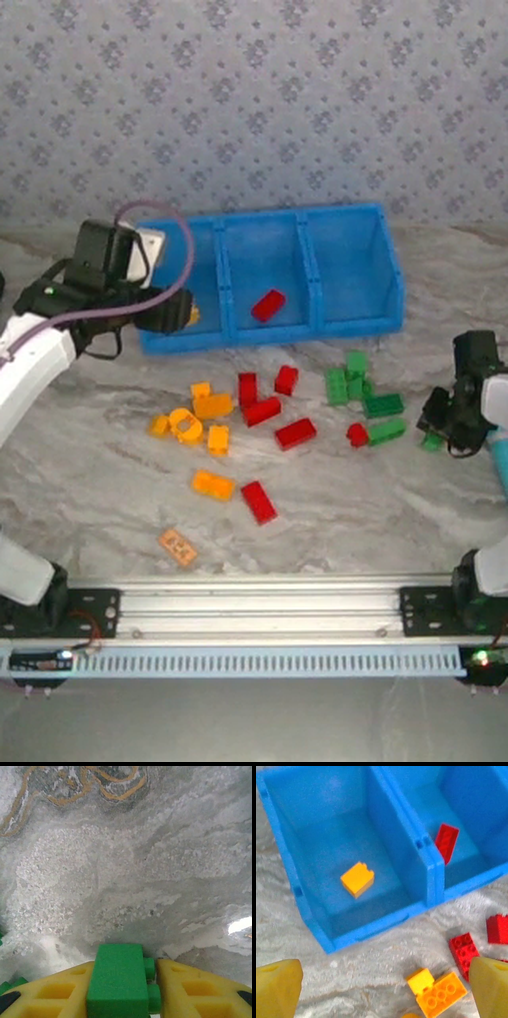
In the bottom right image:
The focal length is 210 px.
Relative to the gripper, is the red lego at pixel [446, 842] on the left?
Nope
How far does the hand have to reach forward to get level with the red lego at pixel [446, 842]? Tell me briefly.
27.1 cm or so.
